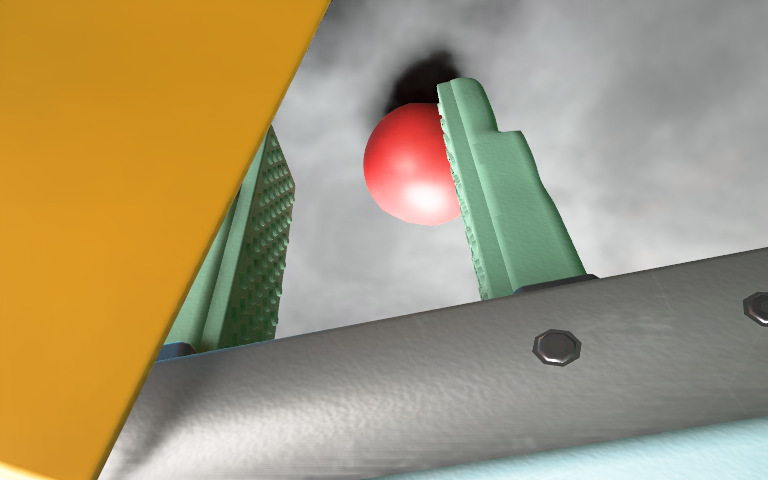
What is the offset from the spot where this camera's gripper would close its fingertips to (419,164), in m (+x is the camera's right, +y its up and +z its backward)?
(0.015, -0.006, -0.004)

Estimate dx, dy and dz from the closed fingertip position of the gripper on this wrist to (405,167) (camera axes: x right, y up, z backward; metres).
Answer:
(0.011, -0.007, -0.005)

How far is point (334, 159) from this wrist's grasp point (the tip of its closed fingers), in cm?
4.2

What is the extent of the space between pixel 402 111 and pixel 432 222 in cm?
3.2

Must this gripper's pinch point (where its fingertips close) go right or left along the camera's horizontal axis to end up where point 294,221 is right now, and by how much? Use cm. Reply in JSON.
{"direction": "left", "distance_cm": 2.6}

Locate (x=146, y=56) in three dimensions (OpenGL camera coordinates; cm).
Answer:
(-3.1, 2.4, -7.8)

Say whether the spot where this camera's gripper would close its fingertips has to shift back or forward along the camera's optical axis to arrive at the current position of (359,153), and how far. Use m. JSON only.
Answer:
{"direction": "forward", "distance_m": 0.039}

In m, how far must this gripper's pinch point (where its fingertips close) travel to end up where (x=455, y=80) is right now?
0.028

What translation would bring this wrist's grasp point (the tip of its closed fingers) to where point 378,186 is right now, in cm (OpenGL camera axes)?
(0.4, -1.1, -1.2)

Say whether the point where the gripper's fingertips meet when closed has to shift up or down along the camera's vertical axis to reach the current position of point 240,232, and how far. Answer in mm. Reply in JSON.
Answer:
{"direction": "down", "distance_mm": 25}

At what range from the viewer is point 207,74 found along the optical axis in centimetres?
8.2

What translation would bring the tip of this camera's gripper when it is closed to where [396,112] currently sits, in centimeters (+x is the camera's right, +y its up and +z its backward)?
(0.9, 0.9, -1.3)

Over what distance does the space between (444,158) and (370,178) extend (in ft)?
0.074

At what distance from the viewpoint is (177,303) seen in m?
0.067

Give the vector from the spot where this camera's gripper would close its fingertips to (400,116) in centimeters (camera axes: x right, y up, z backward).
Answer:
(1.0, 0.7, -1.0)

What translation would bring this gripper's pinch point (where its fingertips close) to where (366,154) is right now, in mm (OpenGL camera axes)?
(1, -2, -15)

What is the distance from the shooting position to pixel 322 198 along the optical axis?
0.658 ft

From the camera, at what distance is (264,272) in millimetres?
118

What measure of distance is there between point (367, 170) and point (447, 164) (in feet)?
0.078

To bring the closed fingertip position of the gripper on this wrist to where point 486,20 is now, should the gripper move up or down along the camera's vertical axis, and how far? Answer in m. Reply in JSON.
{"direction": "up", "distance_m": 0.034}
